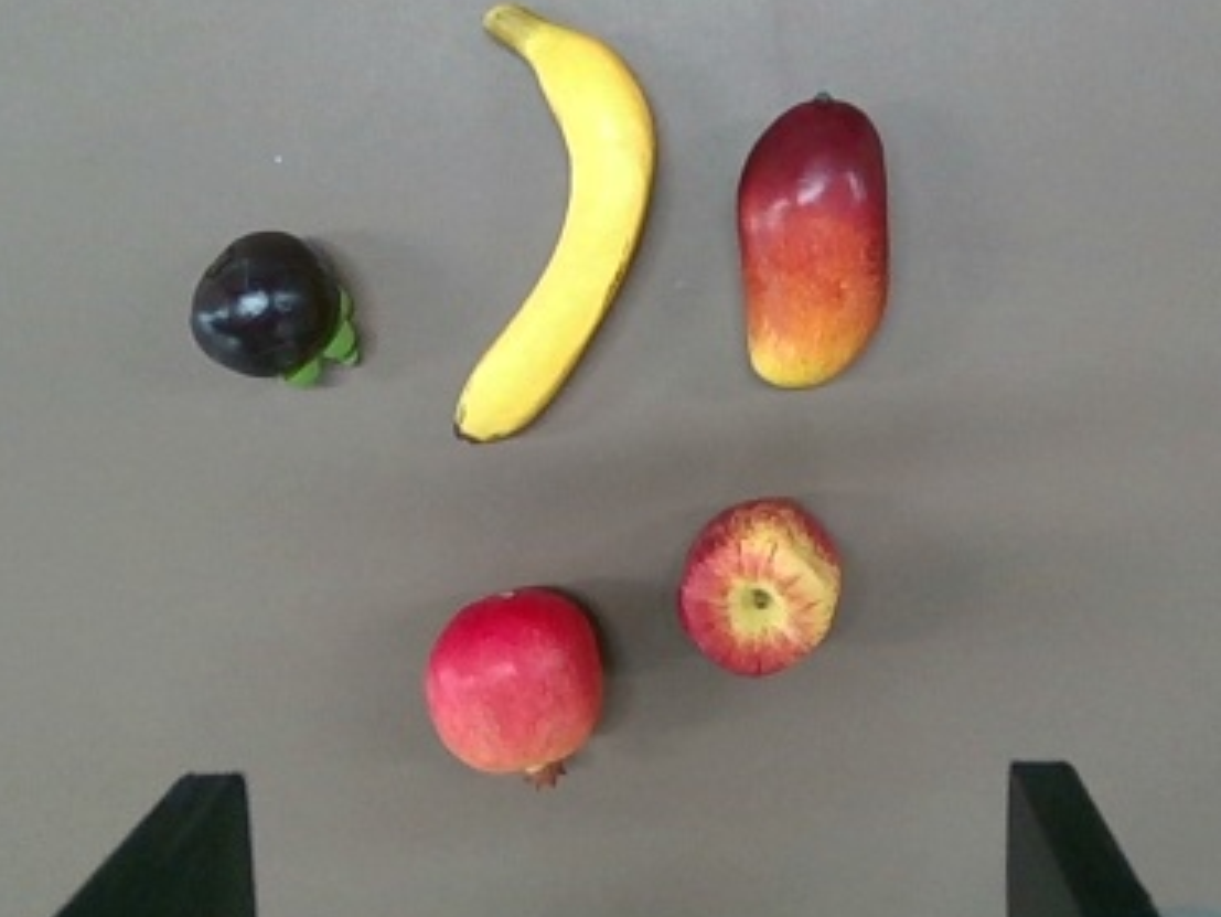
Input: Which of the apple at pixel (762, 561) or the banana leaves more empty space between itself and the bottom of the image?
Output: The banana.
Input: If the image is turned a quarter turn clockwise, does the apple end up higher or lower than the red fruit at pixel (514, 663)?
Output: Lower.
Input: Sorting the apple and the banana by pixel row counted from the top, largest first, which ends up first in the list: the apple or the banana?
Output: The apple.
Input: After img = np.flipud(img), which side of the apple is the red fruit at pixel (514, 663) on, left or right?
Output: Left.
